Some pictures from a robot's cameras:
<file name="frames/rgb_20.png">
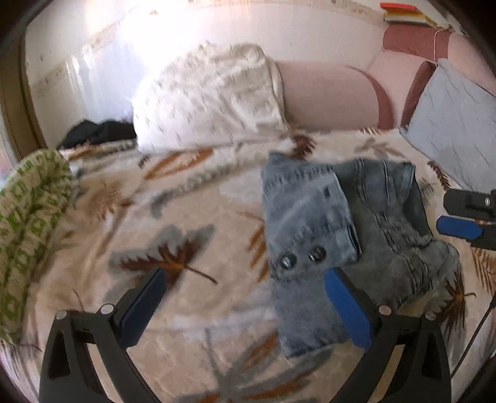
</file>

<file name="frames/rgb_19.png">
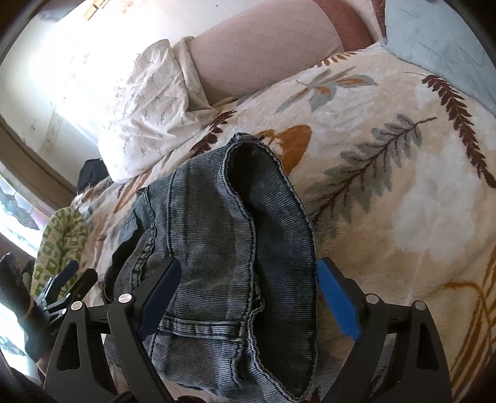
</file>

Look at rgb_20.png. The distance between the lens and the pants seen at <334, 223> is 14.6 cm.
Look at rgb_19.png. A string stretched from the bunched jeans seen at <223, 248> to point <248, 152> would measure 6.7 cm.
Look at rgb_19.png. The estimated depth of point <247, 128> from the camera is 27.2 cm.
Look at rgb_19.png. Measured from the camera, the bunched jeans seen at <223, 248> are 13.1 cm away.
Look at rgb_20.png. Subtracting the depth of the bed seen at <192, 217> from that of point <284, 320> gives -13.1 cm.
